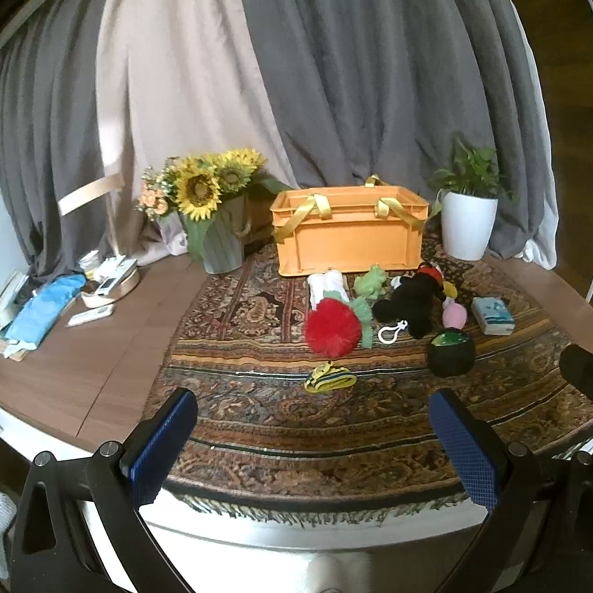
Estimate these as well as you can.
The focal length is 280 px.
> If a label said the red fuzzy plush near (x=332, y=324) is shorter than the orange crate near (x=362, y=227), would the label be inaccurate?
No.
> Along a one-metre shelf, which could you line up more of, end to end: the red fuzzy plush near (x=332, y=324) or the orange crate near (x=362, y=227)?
The red fuzzy plush.
